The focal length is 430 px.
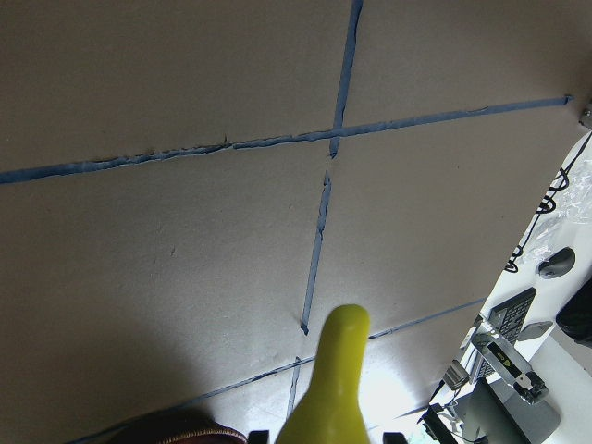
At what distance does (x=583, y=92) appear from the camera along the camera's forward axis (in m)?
0.542

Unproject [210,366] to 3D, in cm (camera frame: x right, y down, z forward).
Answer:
(-11.4, 18.8, 56.8)

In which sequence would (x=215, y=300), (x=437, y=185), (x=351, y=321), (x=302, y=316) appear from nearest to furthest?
(x=351, y=321), (x=215, y=300), (x=437, y=185), (x=302, y=316)

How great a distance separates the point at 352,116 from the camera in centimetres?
41.1

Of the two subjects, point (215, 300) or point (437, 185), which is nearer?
point (215, 300)

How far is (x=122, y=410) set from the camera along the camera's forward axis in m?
0.544

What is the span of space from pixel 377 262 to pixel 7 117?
1.452 ft

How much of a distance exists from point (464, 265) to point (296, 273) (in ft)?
1.061

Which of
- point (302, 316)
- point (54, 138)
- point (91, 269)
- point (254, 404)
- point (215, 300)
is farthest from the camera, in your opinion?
point (254, 404)

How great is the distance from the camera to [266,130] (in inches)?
14.96

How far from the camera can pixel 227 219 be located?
0.424 m

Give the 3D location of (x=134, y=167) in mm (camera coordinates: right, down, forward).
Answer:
(-131, -46, 348)

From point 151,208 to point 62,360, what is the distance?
20.4 cm

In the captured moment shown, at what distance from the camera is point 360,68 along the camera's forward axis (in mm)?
382

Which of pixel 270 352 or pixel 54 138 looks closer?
pixel 54 138

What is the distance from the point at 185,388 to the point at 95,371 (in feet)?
0.446

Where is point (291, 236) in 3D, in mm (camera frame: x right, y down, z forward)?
(-5, 13, 479)

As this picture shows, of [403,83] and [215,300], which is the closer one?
[403,83]

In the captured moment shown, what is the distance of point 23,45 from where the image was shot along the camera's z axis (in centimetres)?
26.6

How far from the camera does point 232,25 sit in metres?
0.312

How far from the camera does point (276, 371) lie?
2.132ft

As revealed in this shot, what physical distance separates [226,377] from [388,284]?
268 millimetres

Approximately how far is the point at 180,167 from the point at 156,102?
62mm
